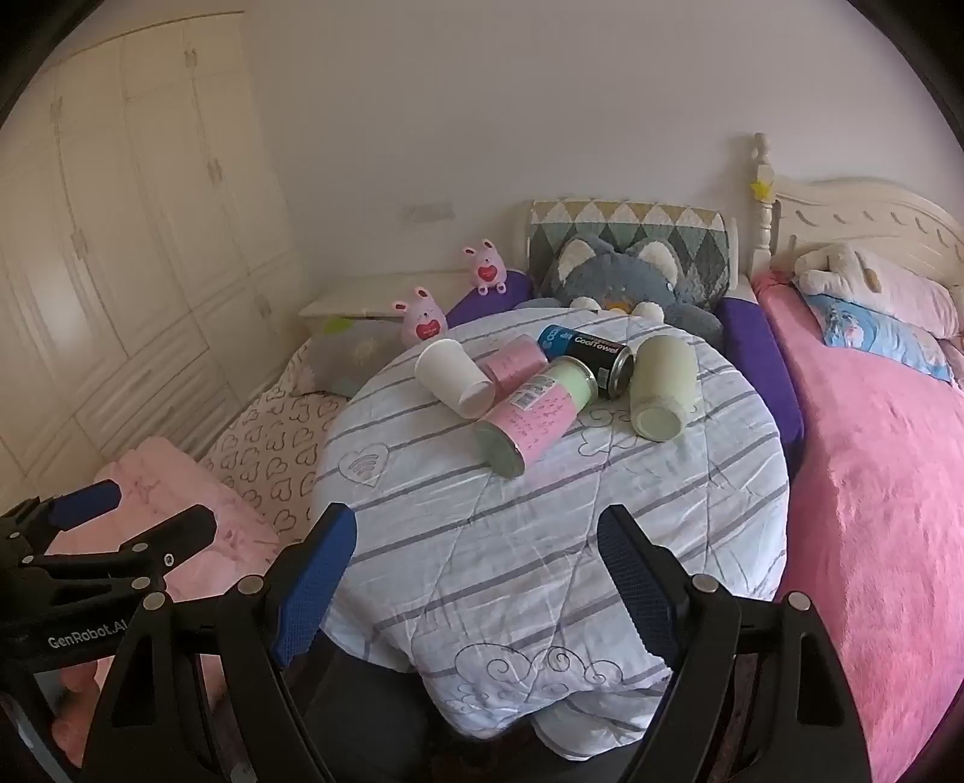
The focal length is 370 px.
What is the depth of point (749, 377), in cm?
60.1
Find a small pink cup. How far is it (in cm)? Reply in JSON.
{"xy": [520, 357], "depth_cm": 42.8}
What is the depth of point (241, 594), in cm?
6.8
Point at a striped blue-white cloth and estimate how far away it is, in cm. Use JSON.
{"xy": [476, 580], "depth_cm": 28.3}
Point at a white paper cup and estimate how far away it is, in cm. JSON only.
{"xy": [446, 371], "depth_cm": 43.0}
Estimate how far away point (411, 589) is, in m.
0.284
